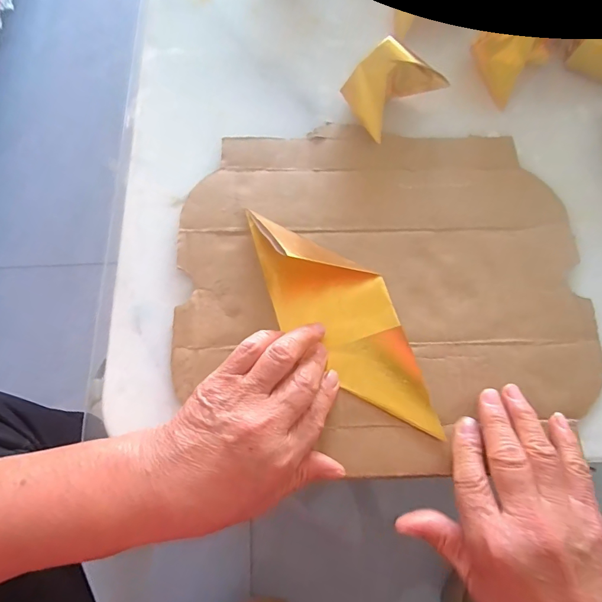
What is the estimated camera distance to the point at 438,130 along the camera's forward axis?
374 mm

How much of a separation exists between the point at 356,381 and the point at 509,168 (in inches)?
9.10

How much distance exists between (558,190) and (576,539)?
271 millimetres

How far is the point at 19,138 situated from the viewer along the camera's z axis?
0.916m

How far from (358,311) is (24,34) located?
1.195m

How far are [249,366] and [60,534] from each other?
128 millimetres

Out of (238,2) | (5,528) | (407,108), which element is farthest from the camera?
(238,2)

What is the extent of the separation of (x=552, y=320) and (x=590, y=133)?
19.0 centimetres

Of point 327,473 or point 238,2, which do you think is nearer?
point 327,473

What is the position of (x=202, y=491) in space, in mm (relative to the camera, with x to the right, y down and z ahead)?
(-53, 103, 221)

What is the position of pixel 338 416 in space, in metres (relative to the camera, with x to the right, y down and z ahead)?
(0.026, 0.081, 0.288)

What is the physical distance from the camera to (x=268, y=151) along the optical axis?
1.167 ft

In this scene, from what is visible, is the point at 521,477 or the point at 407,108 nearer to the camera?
the point at 521,477

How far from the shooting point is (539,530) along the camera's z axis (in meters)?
0.220

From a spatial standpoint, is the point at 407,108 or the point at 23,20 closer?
the point at 407,108

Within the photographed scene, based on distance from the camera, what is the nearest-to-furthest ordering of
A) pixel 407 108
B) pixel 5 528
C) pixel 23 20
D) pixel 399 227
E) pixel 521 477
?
pixel 5 528 → pixel 521 477 → pixel 399 227 → pixel 407 108 → pixel 23 20

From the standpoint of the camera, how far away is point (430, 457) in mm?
282

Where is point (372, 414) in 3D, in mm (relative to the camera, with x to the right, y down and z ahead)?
(50, 80, 289)

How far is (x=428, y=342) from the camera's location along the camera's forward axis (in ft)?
1.004

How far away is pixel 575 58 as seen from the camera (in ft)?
1.243

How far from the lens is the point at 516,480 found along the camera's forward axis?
24.1cm

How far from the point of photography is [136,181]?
0.351 meters

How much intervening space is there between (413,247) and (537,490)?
18.4 cm
